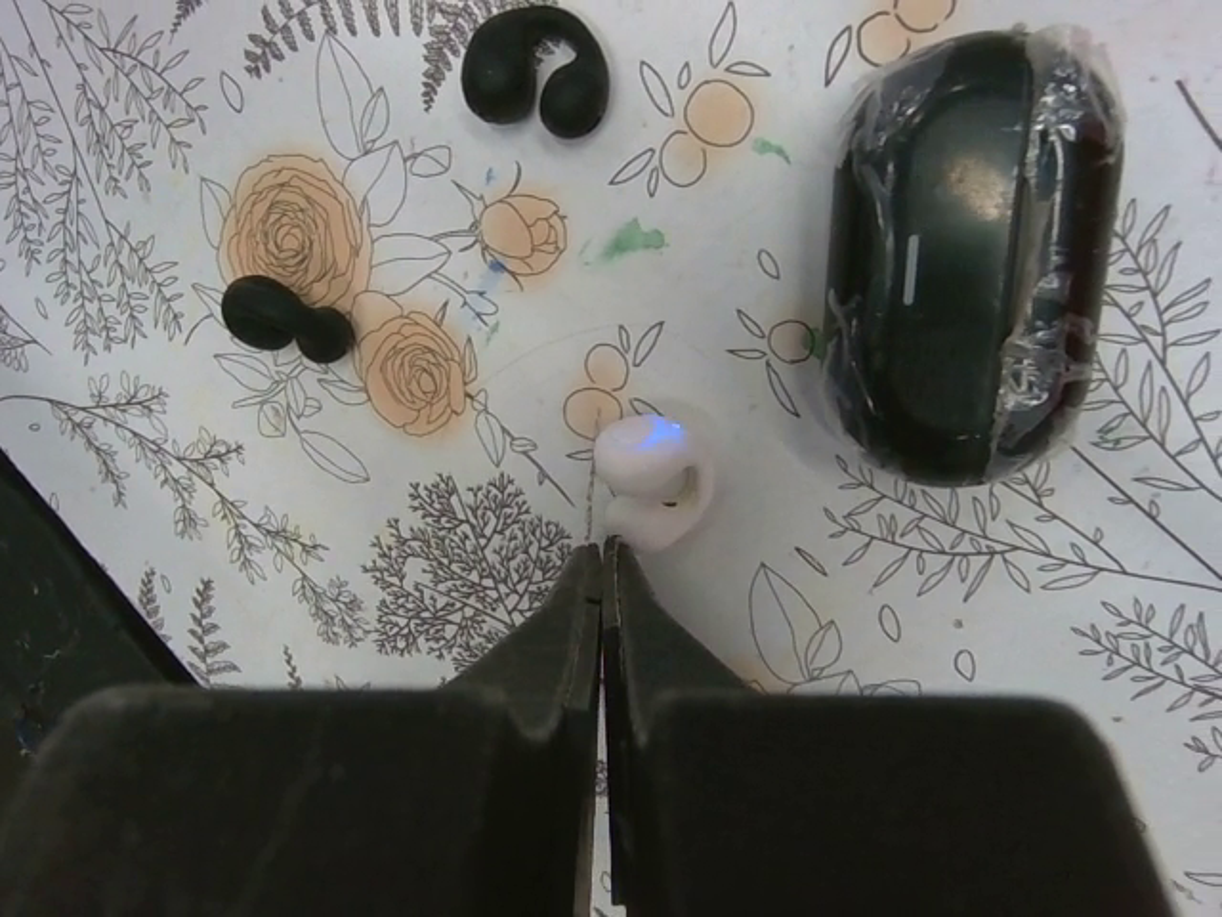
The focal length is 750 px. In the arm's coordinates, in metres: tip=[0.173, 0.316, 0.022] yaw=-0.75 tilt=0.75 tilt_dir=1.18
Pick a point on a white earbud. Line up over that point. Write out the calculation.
White earbud: at (652, 459)
Going straight down, the gripper lands at: (620, 549)
Offset right in the image ≈ 0.009 m
Offset up in the image ≈ 0.022 m
Image right, in the arm's axes = (cos(yaw), sin(yaw)) = (cos(-0.75), sin(-0.75)) = (0.732, -0.682)
Image up, in the arm's axes = (-sin(yaw), cos(yaw)) = (0.682, 0.732)
Move = offset right × image right + offset up × image up = 0.009 × (0.732, -0.682) + 0.022 × (0.682, 0.732) = (0.022, 0.010) m
New position = tip + move = (0.173, 0.316) + (0.022, 0.010) = (0.195, 0.326) m
Distance to move = √(0.022² + 0.010²) = 0.024 m
Lined up before moving (within 0.02 m)? 0.024 ≥ 0.02, so no
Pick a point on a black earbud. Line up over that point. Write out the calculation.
Black earbud: at (499, 65)
Going straight down, the gripper lands at: (620, 549)
Offset right in the image ≈ -0.019 m
Offset up in the image ≈ 0.092 m
Image right, in the arm's axes = (cos(yaw), sin(yaw)) = (cos(-0.75), sin(-0.75)) = (0.732, -0.682)
Image up, in the arm's axes = (-sin(yaw), cos(yaw)) = (0.682, 0.732)
Move = offset right × image right + offset up × image up = -0.019 × (0.732, -0.682) + 0.092 × (0.682, 0.732) = (0.049, 0.080) m
New position = tip + move = (0.173, 0.316) + (0.049, 0.080) = (0.222, 0.396) m
Distance to move = √(0.049² + 0.080²) = 0.094 m
Lined up before moving (within 0.02 m)? 0.094 ≥ 0.02, so no
